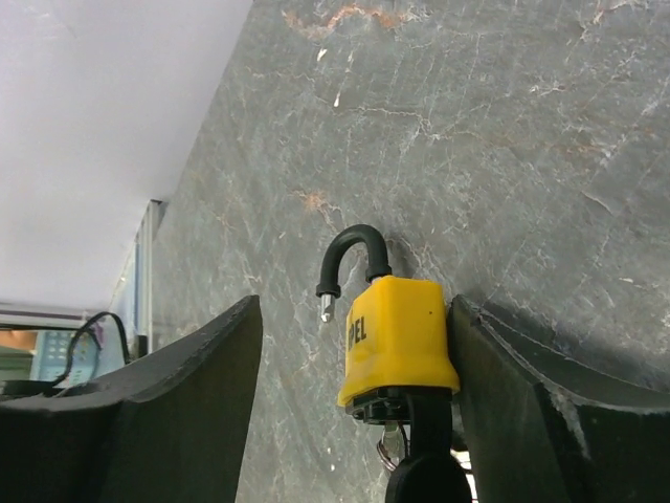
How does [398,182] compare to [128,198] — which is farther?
[128,198]

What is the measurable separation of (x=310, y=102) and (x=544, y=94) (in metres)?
0.169

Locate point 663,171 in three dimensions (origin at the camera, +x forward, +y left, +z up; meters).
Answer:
(0.106, -0.081, 0.020)

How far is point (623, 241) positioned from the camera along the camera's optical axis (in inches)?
4.37

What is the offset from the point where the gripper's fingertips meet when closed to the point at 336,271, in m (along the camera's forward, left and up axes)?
(0.049, 0.006, 0.008)

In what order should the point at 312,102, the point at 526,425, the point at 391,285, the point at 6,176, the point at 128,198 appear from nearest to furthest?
the point at 526,425 < the point at 391,285 < the point at 312,102 < the point at 6,176 < the point at 128,198

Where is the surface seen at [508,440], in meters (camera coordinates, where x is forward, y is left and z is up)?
(0.088, -0.035, -0.038)

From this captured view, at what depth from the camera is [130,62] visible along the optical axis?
0.510 meters

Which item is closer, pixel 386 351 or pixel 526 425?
pixel 526 425

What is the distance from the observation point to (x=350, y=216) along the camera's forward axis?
22.0 cm

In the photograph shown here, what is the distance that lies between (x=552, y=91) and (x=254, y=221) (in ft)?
0.733

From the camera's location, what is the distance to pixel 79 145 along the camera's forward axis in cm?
57.1

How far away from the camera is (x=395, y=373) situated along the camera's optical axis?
12.2cm

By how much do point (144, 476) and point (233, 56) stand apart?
43.7 cm

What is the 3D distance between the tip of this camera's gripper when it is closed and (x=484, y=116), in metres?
0.080

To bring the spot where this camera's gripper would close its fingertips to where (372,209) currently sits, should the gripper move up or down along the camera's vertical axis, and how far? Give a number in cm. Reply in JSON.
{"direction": "up", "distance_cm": 3.7}

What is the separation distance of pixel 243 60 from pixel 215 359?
37.2cm

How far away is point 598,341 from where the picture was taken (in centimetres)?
11.2

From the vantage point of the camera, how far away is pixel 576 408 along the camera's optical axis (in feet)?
0.196

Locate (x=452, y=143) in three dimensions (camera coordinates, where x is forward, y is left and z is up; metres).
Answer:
(0.169, -0.045, 0.041)

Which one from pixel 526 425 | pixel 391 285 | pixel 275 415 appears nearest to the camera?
pixel 526 425

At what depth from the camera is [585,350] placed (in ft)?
0.375

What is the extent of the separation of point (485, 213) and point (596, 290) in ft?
0.151

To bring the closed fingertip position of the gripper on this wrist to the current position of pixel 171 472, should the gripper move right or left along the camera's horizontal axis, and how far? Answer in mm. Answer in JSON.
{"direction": "left", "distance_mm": 35}

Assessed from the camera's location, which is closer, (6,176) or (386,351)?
(386,351)

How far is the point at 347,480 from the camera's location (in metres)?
0.188

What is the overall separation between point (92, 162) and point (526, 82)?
1.920ft
